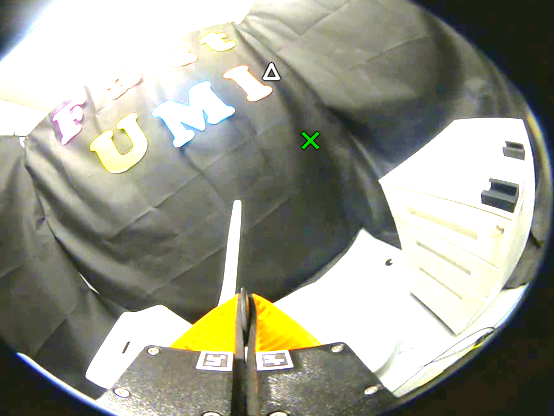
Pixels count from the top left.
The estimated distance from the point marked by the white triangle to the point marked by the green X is 545mm.
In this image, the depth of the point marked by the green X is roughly 1109mm.
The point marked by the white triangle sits 977mm from the camera.
